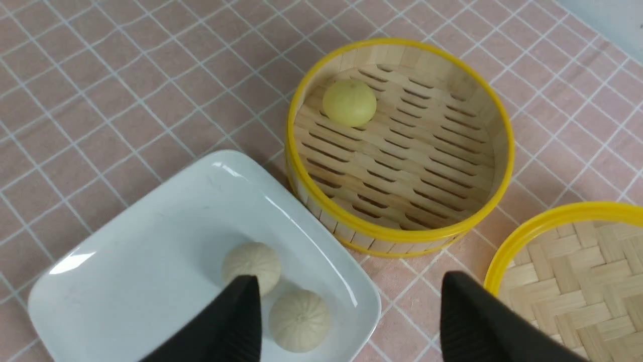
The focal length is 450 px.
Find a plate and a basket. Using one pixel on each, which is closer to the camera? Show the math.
Plate: at (134, 282), depth ≈ 42.2 cm
Basket: at (400, 179), depth ≈ 46.6 cm
Compare the depths: 42.2 < 46.6
Closer: plate
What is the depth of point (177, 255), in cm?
43.6
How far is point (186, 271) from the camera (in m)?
0.43
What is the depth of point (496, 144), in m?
0.46
